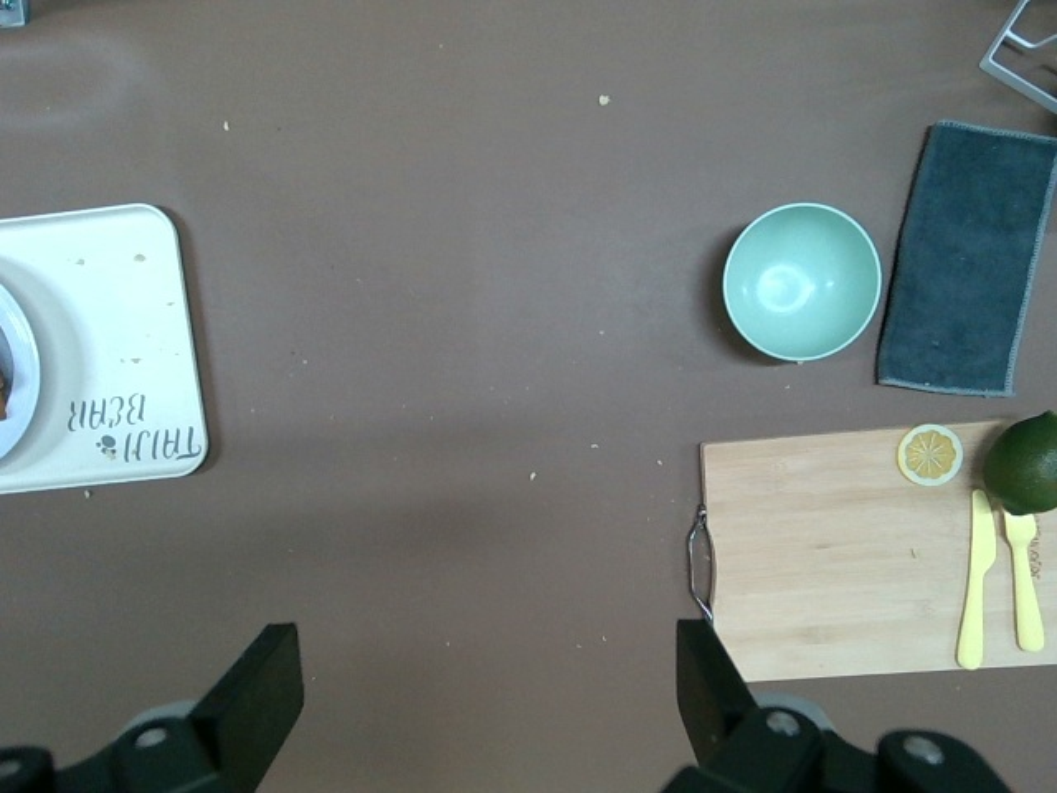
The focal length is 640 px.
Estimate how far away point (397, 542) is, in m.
0.634
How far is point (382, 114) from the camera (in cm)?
59.8
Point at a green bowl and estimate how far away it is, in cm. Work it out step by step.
Position in the image: (801, 276)
Opposite edges: (724, 282), (881, 282)
Size in the image = 881 - 724 = 157 px
Actual size ≈ 13.0 cm
Depth = focal length * actual size / size in the image = 640 * 13.0 / 157 = 53.0 cm
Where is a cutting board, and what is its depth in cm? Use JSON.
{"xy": [843, 557], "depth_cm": 60.3}
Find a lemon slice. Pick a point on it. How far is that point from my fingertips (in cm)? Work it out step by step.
Where the fingertips would meet: pixel (490, 631), depth ≈ 16.4 cm
Lemon slice: pixel (930, 455), depth ≈ 58.9 cm
Forward = object depth - fingertip depth = 58.9 - 16.4 = 42.5 cm
Right of the fingertips ≈ 38.1 cm
Down from the fingertips ≈ -0.8 cm
Total distance = sqrt(forward^2 + right^2 + down^2) = sqrt(42.5^2 + 38.1^2 + (-0.8)^2) = 57.1 cm
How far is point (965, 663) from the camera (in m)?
0.604
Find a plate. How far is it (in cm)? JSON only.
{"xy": [20, 356], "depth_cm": 62.6}
